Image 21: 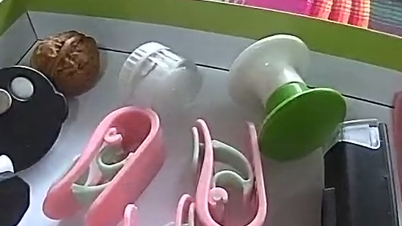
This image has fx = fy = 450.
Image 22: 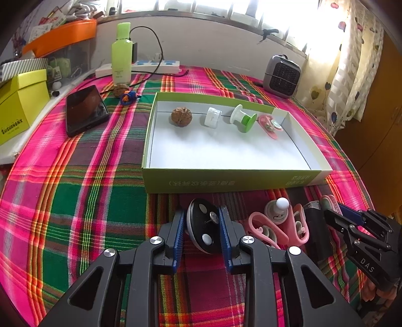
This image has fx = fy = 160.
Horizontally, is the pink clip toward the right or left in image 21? left
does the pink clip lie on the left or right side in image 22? right
